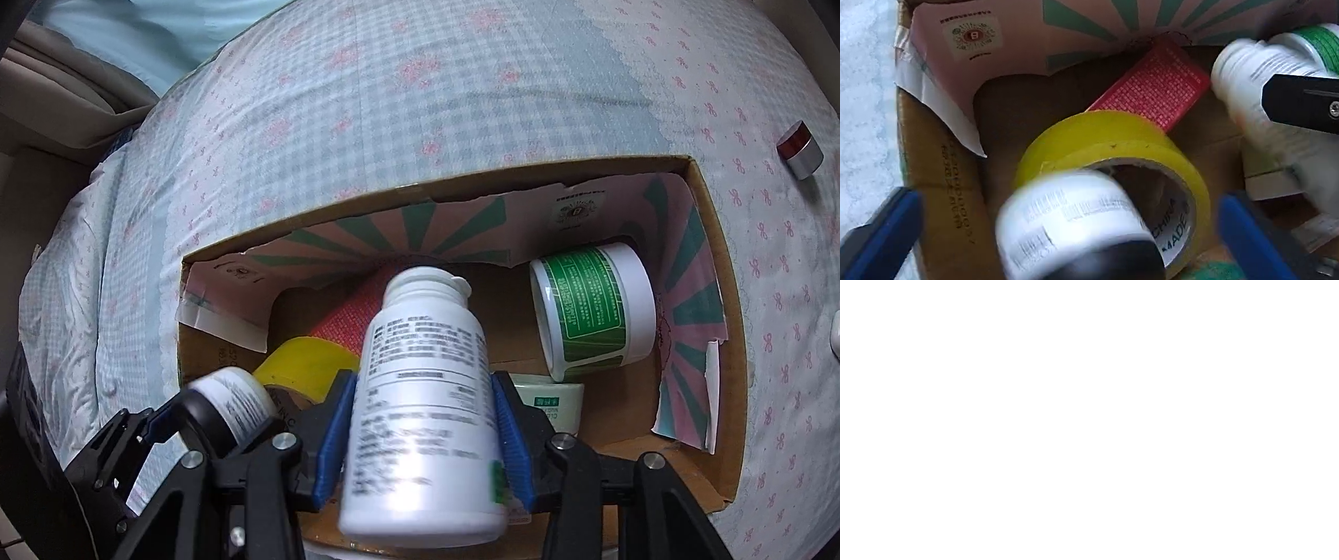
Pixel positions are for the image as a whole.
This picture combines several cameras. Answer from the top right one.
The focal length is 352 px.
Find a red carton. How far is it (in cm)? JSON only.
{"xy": [1153, 85], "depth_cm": 19.6}
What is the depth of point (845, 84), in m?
0.222
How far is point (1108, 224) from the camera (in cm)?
11.4
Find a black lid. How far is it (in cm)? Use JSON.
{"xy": [1078, 250], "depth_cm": 10.7}
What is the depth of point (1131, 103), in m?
0.191
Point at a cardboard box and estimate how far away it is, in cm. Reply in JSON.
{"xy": [953, 176], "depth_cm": 15.6}
